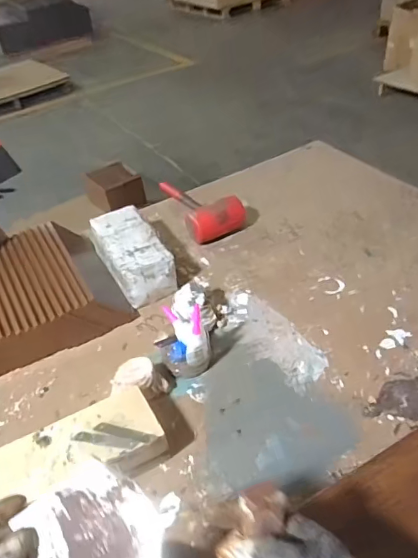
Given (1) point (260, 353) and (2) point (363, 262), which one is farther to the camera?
(2) point (363, 262)

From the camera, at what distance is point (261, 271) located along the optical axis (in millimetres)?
1035

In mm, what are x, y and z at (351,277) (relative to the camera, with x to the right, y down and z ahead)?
(299, 0, 1000)

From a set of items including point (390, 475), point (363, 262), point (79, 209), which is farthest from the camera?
point (79, 209)

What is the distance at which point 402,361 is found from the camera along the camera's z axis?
81.5 cm

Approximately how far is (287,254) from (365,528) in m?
0.70

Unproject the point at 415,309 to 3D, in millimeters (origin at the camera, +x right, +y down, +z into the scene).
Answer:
(393, 61, 904)

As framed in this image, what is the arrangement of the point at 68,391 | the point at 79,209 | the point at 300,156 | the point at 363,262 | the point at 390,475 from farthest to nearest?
1. the point at 79,209
2. the point at 300,156
3. the point at 363,262
4. the point at 68,391
5. the point at 390,475

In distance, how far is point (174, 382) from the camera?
0.81 meters

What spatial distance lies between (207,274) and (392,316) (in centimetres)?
38.5

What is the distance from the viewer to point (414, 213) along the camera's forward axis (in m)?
1.15

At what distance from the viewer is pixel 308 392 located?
0.77m

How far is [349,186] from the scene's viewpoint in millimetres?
1289

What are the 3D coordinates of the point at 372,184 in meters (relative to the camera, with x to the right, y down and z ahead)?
(0.426, -0.240, 1.282)

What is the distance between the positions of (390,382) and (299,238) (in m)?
0.43

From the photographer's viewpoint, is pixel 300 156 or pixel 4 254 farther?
pixel 300 156

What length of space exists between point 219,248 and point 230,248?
30 millimetres

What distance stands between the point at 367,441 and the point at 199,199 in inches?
31.60

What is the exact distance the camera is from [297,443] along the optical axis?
2.305ft

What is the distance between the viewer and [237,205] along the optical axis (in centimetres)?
110.6

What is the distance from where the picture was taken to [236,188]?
1.30 m

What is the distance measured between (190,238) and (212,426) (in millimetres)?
530

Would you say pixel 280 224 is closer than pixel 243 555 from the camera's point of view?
No
